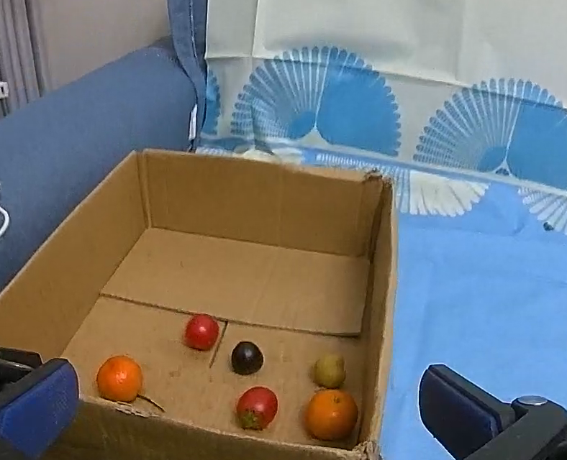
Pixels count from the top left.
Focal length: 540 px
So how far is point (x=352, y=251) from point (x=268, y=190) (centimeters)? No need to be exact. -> Roughly 11 centimeters.
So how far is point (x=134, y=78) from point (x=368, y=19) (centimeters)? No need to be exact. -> Roughly 36 centimeters.
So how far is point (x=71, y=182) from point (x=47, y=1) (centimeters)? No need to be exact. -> Roughly 77 centimeters.
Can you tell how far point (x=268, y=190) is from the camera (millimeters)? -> Roughly 574 millimeters.
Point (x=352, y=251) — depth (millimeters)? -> Roughly 592 millimeters.
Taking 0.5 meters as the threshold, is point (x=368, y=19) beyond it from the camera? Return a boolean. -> True
